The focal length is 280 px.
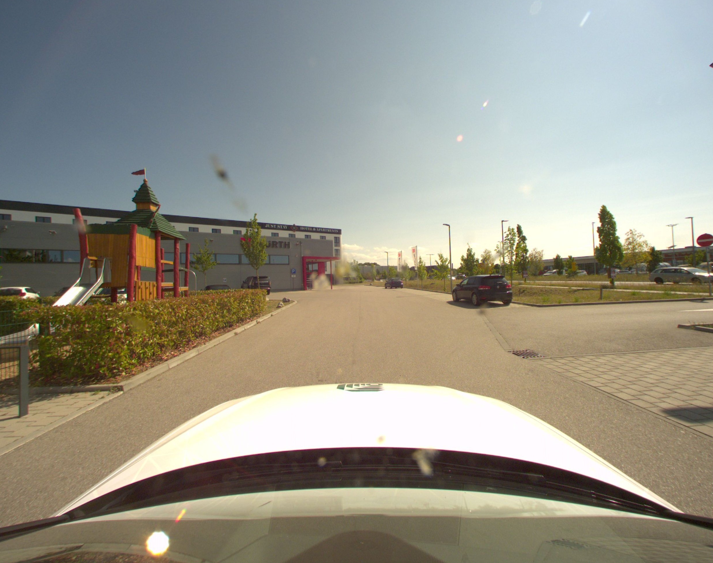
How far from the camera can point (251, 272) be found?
32.8 meters

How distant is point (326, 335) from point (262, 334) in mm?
1791

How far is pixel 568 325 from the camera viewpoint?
25.7 feet

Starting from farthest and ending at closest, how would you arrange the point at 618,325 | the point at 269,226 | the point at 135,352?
the point at 269,226
the point at 618,325
the point at 135,352

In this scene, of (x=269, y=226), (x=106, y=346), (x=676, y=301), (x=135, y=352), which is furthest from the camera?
(x=269, y=226)

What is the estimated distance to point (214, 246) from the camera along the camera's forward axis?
30.7 m

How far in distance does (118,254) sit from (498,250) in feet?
76.7

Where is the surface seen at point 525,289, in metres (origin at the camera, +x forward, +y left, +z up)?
(25.69, -15.40, -0.72)

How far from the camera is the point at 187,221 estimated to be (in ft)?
180

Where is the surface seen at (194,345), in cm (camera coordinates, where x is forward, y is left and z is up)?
(623, 361, -138)

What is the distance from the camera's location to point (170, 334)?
18.1ft

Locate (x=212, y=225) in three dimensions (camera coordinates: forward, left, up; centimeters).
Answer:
(5727, 2959, 1138)

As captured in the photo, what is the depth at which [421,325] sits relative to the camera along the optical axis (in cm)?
864

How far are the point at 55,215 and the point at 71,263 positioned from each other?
3205cm

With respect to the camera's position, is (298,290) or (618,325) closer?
(618,325)

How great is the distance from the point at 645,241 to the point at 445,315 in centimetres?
4800

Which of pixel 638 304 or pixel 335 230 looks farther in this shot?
pixel 335 230

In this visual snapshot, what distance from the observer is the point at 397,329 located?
810cm

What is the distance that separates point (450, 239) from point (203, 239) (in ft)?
83.1

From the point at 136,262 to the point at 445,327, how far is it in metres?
9.57

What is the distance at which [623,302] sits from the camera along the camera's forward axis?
1208 centimetres

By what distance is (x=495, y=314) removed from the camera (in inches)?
417

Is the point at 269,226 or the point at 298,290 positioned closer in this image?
the point at 298,290
